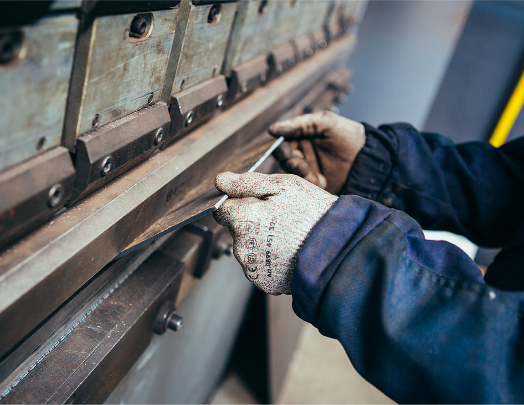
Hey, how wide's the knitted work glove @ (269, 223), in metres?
0.099 metres
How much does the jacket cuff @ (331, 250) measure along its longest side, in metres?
0.127 metres
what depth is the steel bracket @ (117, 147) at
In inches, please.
18.6 inches
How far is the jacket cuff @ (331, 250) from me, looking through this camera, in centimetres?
49.5 centimetres
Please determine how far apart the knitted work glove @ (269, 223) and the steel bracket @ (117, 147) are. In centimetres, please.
16.3 centimetres
